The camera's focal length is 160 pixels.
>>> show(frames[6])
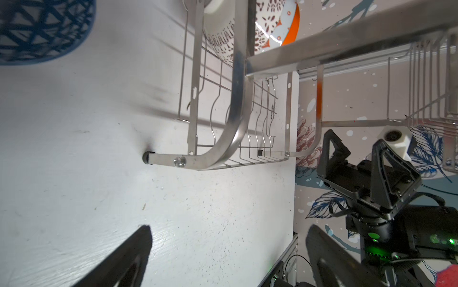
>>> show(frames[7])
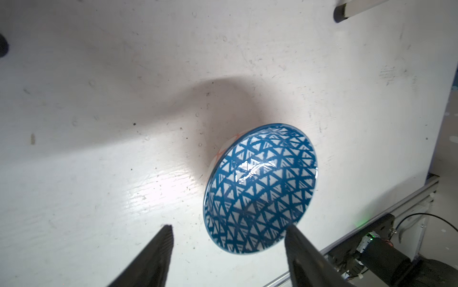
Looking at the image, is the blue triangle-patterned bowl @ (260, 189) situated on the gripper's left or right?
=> Pretty sure it's right.
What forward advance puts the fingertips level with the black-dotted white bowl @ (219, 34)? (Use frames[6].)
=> 5.9 inches in the pointing direction.
